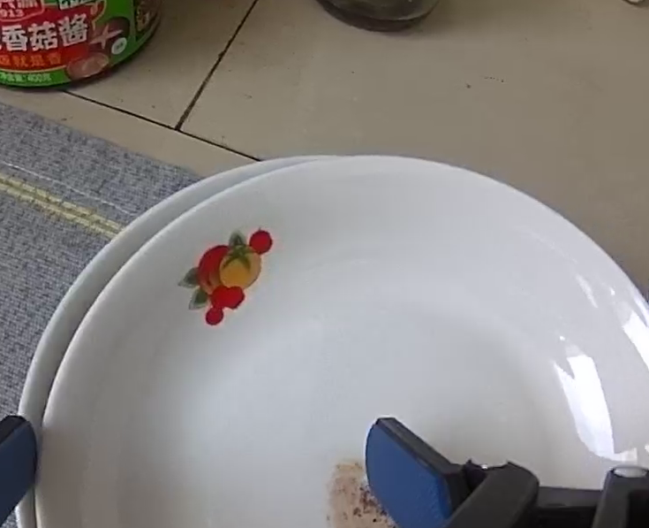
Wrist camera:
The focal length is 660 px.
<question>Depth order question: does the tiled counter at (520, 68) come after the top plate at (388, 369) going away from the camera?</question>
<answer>yes</answer>
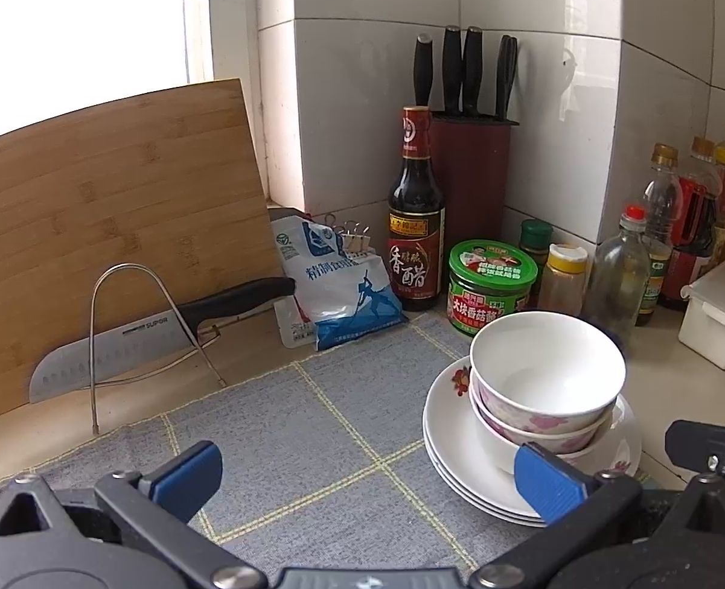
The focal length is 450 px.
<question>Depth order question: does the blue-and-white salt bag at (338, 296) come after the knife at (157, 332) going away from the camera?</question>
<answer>yes</answer>
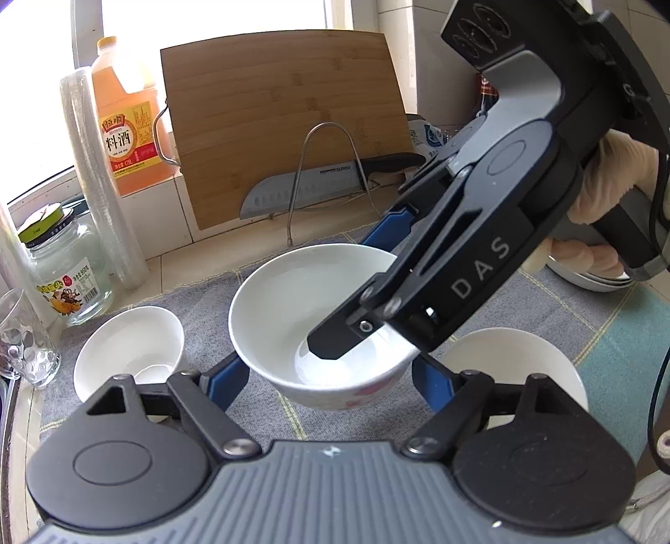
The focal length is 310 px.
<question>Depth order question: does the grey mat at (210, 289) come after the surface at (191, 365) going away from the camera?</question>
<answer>yes</answer>
